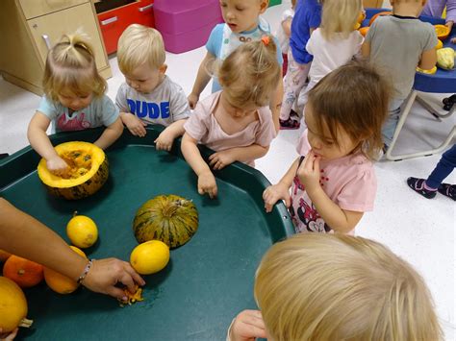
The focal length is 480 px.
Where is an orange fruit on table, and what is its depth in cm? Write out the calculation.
Pixel: (61, 279)
Opposite edges: (54, 290), (81, 251)
Span in pixels = √((81 − 54)² + (290 − 251)²) = 47 px
Actual span ≈ 10.8 cm
Distance = focal length × actual span / span in pixels = 480 × 10.8 / 47 = 110.3 cm
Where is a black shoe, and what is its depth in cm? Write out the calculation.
Pixel: (420, 187)
Opposite edges: (407, 179), (434, 196)
Span in pixels = √((434 − 407)² + (196 − 179)²) = 32 px
Actual span ≈ 14.7 cm
Distance = focal length × actual span / span in pixels = 480 × 14.7 / 32 = 220.5 cm
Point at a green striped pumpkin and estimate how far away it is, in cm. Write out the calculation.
Pixel: (166, 220)
Opposite edges: (133, 224), (197, 216)
Span in pixels = √((197 − 133)² + (224 − 216)²) = 64 px
Actual span ≈ 16.5 cm
Distance = focal length × actual span / span in pixels = 480 × 16.5 / 64 = 123.8 cm
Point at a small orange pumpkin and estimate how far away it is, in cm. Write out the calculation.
Pixel: (23, 271)
Opposite edges: (5, 264), (41, 279)
Span in pixels = √((41 − 5)² + (279 − 264)²) = 39 px
Actual span ≈ 9.0 cm
Distance = focal length × actual span / span in pixels = 480 × 9.0 / 39 = 110.8 cm
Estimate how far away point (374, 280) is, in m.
0.725
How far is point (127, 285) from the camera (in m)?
1.092
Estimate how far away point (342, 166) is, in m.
1.193
